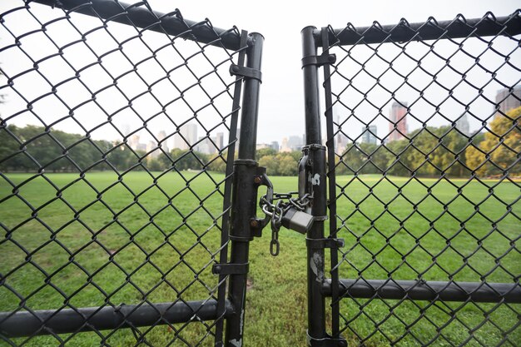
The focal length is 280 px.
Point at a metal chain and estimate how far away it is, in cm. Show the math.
Location: (280, 212)
Endpoints: (270, 252), (291, 191)
Apparent size = √((291 − 270)² + (252 − 191)²) = 65 px
True size ≈ 15.3 cm
Distance from the camera = focal length × true size ÷ apparent size = 280 × 15.3 ÷ 65 = 65.9 cm
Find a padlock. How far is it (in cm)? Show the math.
Location: (297, 220)
Endpoints: (282, 215), (312, 225)
Apparent size = √((312 − 282)² + (225 − 215)²) = 32 px
True size ≈ 7.2 cm
Distance from the camera = focal length × true size ÷ apparent size = 280 × 7.2 ÷ 32 = 63.0 cm
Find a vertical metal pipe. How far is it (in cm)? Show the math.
Location: (316, 189)
Endpoints: (309, 27), (319, 336)
Apparent size = √((319 − 309)² + (336 − 27)²) = 309 px
True size ≈ 78.5 cm
Distance from the camera = focal length × true size ÷ apparent size = 280 × 78.5 ÷ 309 = 71.1 cm
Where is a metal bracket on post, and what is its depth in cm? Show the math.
Location: (325, 243)
Endpoints: (305, 243), (344, 243)
Apparent size = 344 − 305 = 39 px
True size ≈ 9.7 cm
Distance from the camera = focal length × true size ÷ apparent size = 280 × 9.7 ÷ 39 = 69.6 cm
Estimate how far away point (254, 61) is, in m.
0.715
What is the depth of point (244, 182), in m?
0.684
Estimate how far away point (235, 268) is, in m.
0.672
